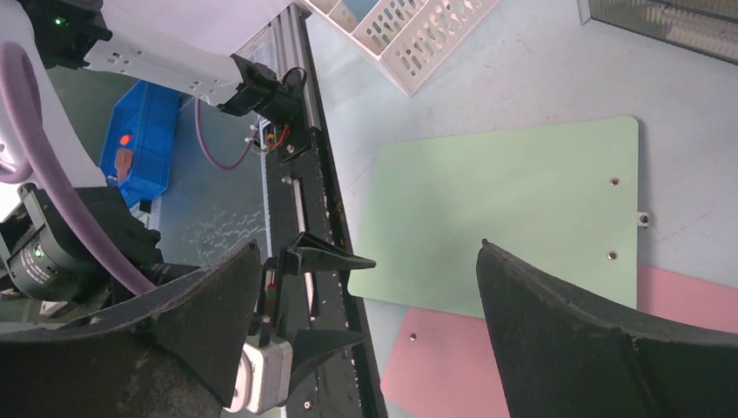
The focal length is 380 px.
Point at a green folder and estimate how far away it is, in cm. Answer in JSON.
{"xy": [531, 189], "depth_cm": 40.0}
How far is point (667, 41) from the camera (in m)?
0.368
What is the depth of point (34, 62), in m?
0.303
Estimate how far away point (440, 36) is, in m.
0.509
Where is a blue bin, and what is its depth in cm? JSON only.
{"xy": [144, 112], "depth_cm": 88.1}
